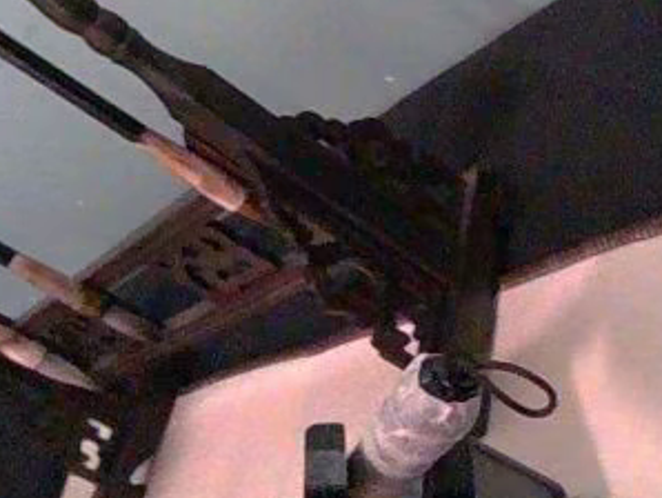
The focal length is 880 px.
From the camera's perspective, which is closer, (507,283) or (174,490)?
(507,283)

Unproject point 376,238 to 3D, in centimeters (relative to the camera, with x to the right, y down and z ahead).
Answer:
(1.5, -0.4, 28.9)

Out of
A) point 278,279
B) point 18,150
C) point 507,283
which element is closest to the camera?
point 507,283

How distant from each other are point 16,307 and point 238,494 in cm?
54.3

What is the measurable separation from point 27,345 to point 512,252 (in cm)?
24.5

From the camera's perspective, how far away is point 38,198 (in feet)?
2.21

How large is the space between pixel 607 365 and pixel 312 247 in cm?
9.5

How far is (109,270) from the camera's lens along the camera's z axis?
0.36 meters

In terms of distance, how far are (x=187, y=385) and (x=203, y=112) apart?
28.2cm

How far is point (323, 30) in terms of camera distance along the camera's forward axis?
45.4cm

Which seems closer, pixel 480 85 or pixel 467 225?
pixel 467 225

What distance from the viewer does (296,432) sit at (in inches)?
15.28

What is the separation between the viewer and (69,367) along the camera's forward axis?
443 millimetres

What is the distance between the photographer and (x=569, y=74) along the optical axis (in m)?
0.35

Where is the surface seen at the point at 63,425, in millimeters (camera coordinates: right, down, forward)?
(-141, 92, 471)

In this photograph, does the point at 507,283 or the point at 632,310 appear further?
the point at 507,283

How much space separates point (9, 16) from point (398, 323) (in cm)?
33.8

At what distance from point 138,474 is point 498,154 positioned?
0.27 meters

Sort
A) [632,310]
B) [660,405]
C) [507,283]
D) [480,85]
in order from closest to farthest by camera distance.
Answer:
[660,405] < [632,310] < [507,283] < [480,85]

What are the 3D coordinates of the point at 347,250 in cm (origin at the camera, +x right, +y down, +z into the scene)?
(0.5, 0.0, 28.1)

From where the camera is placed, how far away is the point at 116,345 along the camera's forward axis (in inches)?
16.97

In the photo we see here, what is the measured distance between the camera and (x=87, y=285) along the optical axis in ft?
1.22

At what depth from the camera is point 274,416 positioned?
0.41m
